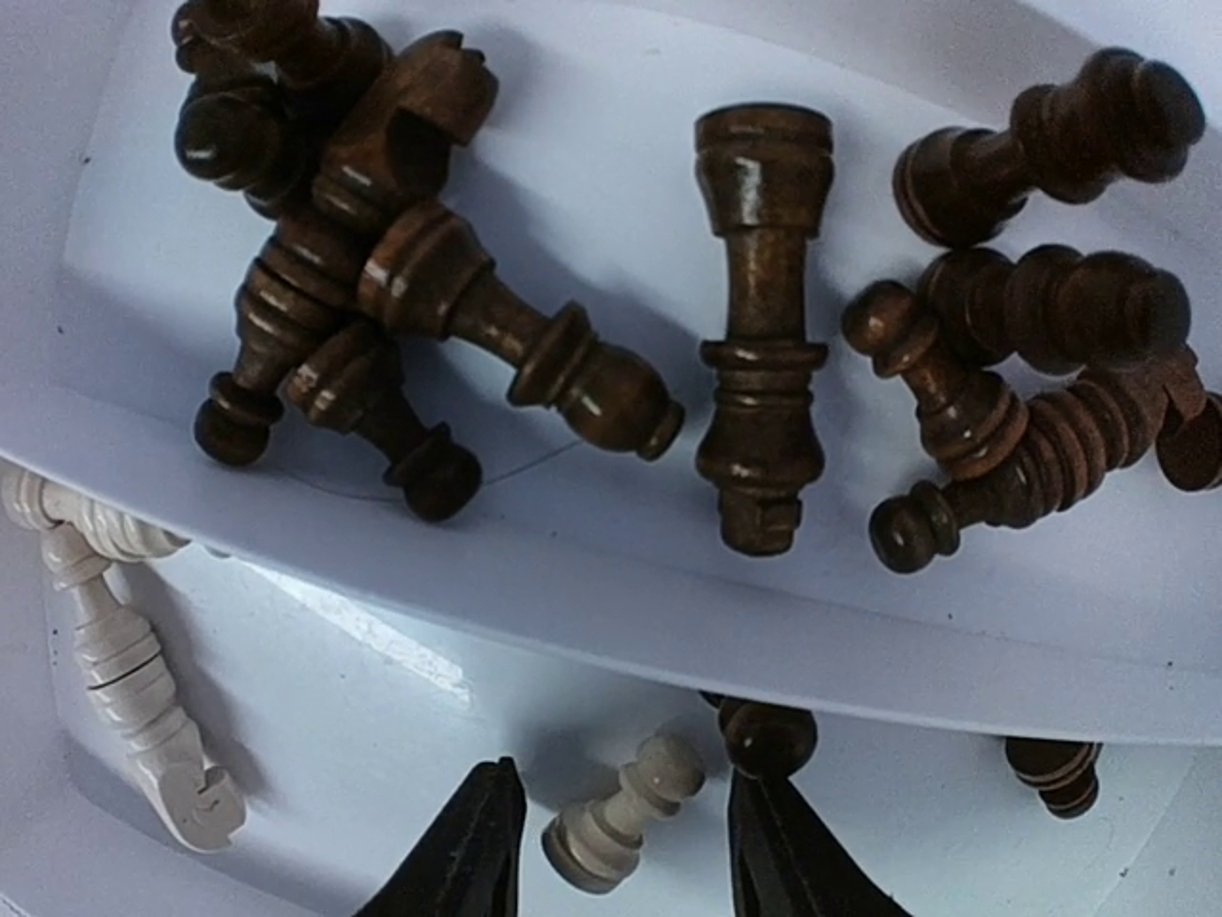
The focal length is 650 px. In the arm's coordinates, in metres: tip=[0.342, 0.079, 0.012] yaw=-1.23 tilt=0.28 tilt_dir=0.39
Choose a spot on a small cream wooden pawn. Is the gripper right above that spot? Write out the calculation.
Small cream wooden pawn: at (617, 822)
Going straight down, the gripper lands at: (622, 787)
Gap right in the image ≈ 0.000 m
Gap up in the image ≈ -0.004 m
Image right, in the arm's axes = (cos(yaw), sin(yaw)) = (cos(-1.23), sin(-1.23)) = (0.334, -0.942)
Image up, in the arm's axes = (-sin(yaw), cos(yaw)) = (0.942, 0.334)
Move = gap right × image right + gap up × image up = 0.000 × (0.334, -0.942) + (-0.004) × (0.942, 0.334) = (-0.004, -0.001) m
Goal = tip + move = (0.342, 0.079) + (-0.004, -0.001) = (0.338, 0.078) m
Length of the move = √((-0.004)² + (-0.001)²) = 0.004 m
Lined up (within 0.02 m)? 0.004 < 0.02, so yes
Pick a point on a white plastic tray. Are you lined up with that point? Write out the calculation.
White plastic tray: at (344, 667)
Going straight down, the gripper lands at: (622, 787)
Gap right in the image ≈ -0.044 m
Gap up in the image ≈ 0.019 m
Image right, in the arm's axes = (cos(yaw), sin(yaw)) = (cos(-1.23), sin(-1.23)) = (0.334, -0.942)
Image up, in the arm's axes = (-sin(yaw), cos(yaw)) = (0.942, 0.334)
Move = gap right × image right + gap up × image up = -0.044 × (0.334, -0.942) + 0.019 × (0.942, 0.334) = (0.003, 0.048) m
Goal = tip + move = (0.342, 0.079) + (0.003, 0.048) = (0.345, 0.127) m
Length of the move = √(0.003² + 0.048²) = 0.048 m
Lined up (within 0.02 m)? 0.048 ≥ 0.02, so no
